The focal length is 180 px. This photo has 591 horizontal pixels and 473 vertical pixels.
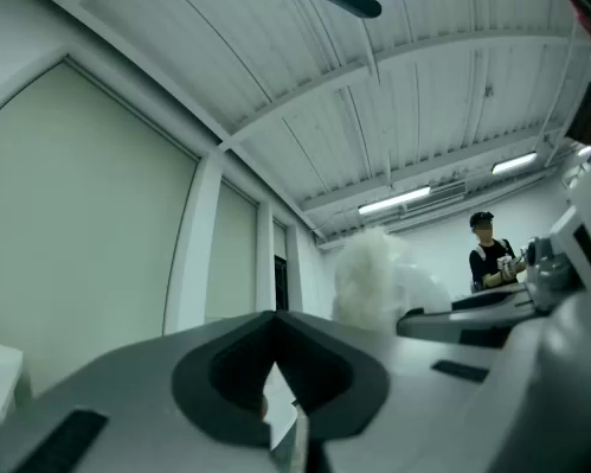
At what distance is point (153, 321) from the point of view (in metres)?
0.833

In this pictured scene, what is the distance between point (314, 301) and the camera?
2.888 m

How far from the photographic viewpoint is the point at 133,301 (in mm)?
757

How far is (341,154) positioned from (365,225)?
6.568 feet

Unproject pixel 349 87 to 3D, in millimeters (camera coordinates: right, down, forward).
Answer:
(530, -1348, 1301)

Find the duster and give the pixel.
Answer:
[373,276]

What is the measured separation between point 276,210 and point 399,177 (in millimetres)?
1833

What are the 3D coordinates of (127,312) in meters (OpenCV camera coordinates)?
(-0.916, 0.443, 0.705)

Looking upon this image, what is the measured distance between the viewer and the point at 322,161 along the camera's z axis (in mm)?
2148

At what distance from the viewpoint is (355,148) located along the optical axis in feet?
6.565

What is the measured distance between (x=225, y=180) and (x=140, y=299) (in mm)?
1435

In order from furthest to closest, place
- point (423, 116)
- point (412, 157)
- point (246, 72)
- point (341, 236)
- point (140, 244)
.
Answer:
point (341, 236) → point (412, 157) → point (423, 116) → point (246, 72) → point (140, 244)

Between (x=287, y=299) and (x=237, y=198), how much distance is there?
1603 millimetres

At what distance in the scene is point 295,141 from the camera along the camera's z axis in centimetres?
182.5

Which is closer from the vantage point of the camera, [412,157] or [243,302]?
[243,302]

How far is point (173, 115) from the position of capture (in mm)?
1063

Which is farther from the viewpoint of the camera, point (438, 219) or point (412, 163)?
point (438, 219)

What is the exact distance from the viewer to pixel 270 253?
201.8 centimetres
